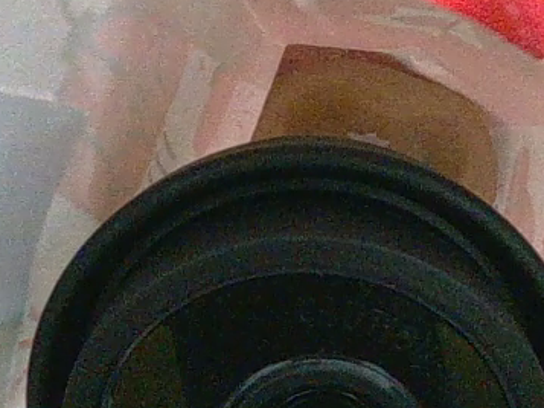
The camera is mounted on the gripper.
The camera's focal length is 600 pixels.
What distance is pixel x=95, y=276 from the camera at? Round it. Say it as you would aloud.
nine centimetres

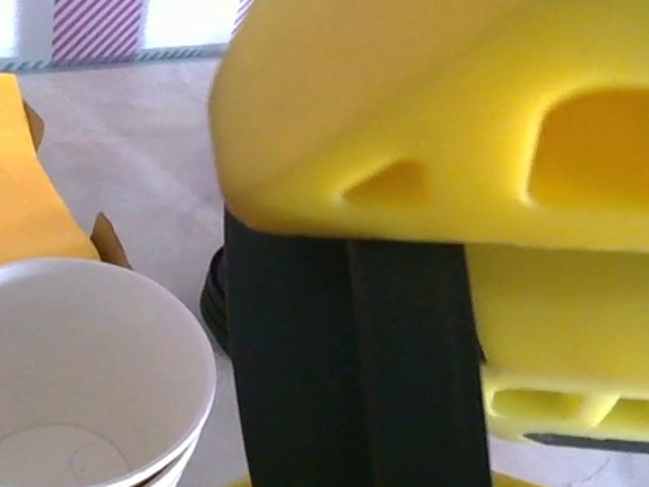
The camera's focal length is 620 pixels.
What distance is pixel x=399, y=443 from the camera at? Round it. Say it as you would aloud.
five centimetres

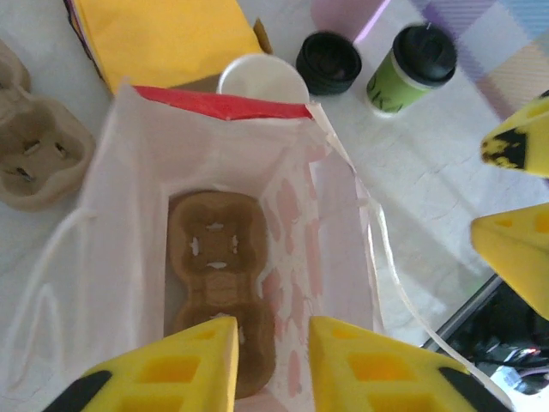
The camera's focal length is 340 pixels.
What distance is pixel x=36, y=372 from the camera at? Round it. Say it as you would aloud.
thirty-four centimetres

